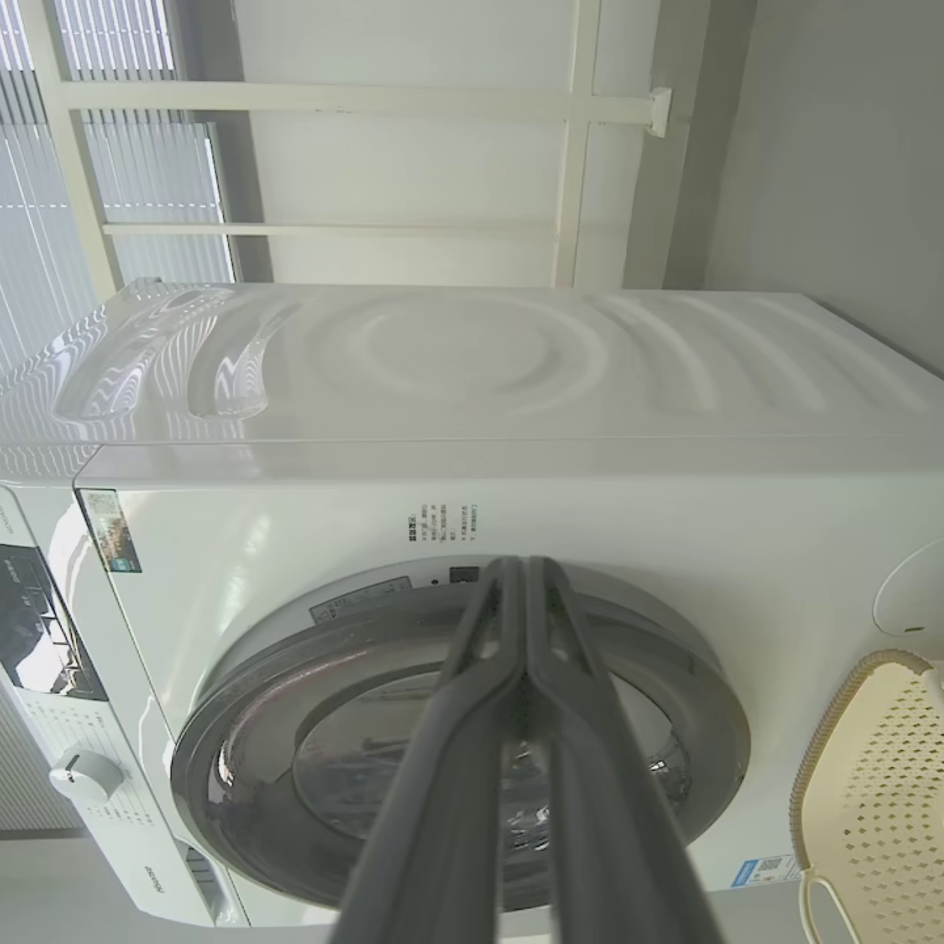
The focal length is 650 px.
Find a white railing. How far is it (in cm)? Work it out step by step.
Location: (574, 106)
Endpoints: (55, 149), (586, 149)
Size in the image = 586 − 55 = 531 px
Physical size ≈ 90.1 cm
Distance from the camera = focal length × physical size ÷ size in the image = 650 × 90.1 ÷ 531 = 110.3 cm
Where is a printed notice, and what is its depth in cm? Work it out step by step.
Location: (446, 519)
Endpoints: (407, 522), (477, 522)
Size in the image = 477 − 407 = 70 px
Physical size ≈ 4.8 cm
Distance from the camera = focal length × physical size ÷ size in the image = 650 × 4.8 ÷ 70 = 44.6 cm
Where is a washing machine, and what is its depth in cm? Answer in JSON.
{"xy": [219, 502], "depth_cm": 41.1}
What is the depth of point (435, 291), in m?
0.771
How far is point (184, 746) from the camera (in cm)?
47.3
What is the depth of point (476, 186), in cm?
124.3
